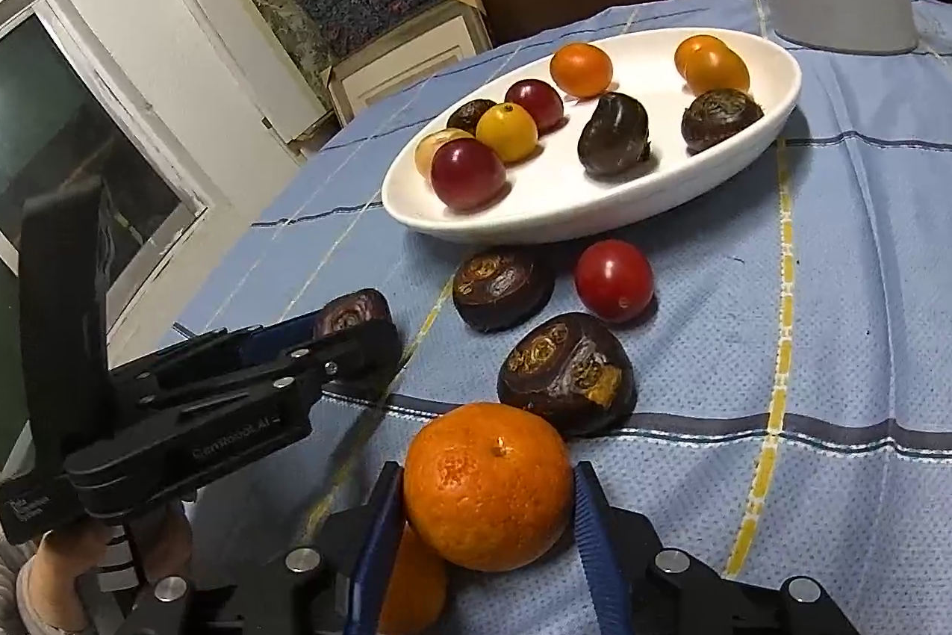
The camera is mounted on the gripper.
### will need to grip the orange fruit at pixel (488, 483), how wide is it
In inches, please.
That'd be about 1.7 in.

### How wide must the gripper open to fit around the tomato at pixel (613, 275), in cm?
It measures about 2.9 cm.

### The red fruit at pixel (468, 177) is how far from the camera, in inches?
The depth is 8.8 in.

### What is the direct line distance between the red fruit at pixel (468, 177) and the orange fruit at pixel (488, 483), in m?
Somewhere around 0.172 m.

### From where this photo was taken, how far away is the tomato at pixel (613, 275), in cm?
14.9 cm or so.

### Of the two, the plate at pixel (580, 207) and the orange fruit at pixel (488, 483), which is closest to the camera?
I'd say the orange fruit.

